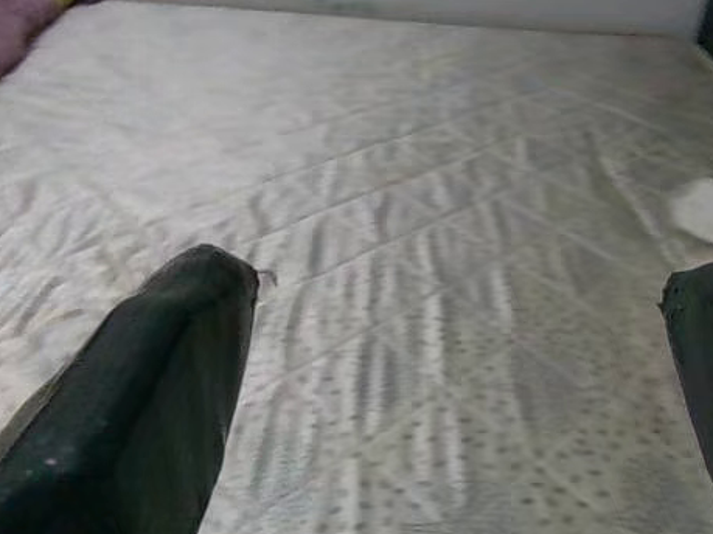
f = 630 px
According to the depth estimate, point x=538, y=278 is 68 cm from the camera.
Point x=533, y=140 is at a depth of 92 cm.
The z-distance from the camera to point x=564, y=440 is 52 cm.
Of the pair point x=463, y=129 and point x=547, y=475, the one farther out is point x=463, y=129.
